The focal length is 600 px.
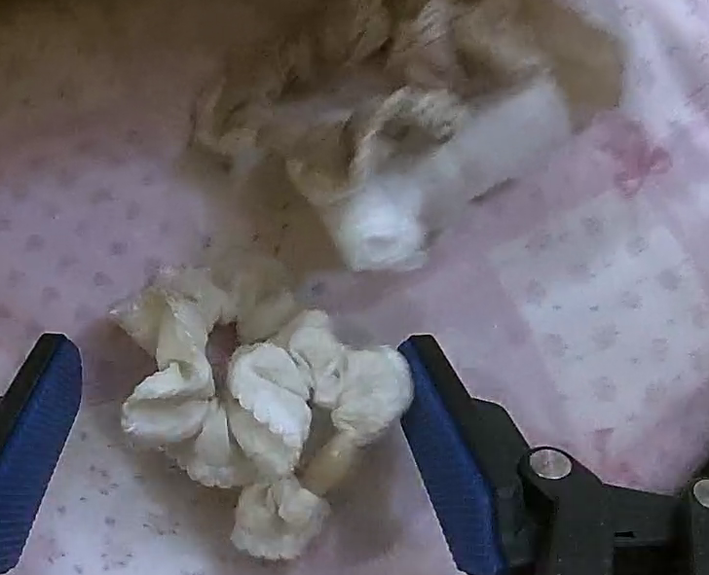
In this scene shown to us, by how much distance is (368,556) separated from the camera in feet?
0.413

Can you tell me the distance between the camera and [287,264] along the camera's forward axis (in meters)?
0.139

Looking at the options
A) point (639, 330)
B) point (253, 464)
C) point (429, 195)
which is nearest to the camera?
point (253, 464)

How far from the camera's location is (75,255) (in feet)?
0.407

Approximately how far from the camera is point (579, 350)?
0.149 meters

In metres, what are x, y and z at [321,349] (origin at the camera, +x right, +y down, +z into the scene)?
(-0.006, 0.012, 0.112)

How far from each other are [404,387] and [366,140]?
0.149 ft

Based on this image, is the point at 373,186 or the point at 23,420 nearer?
the point at 23,420

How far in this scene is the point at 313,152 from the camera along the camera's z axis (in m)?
0.118

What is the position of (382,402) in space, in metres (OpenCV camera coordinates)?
(0.005, 0.021, 0.108)

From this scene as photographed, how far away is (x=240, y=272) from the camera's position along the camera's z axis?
0.134 metres

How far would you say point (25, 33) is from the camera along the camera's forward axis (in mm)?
122

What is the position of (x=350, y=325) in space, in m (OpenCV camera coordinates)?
(-0.001, 0.009, 0.140)

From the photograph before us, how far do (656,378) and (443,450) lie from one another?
0.086m

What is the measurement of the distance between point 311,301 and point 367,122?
0.163ft

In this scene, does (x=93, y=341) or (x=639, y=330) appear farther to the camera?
(x=639, y=330)

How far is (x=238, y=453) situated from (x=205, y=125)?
2.99 inches

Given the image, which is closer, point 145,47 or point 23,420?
point 23,420

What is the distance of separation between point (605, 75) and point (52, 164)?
0.494 ft

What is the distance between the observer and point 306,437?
104 mm

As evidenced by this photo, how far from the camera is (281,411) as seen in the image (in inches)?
4.00

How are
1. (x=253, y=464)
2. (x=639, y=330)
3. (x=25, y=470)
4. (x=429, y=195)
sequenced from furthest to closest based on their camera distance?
1. (x=639, y=330)
2. (x=429, y=195)
3. (x=253, y=464)
4. (x=25, y=470)

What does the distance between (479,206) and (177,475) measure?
98mm
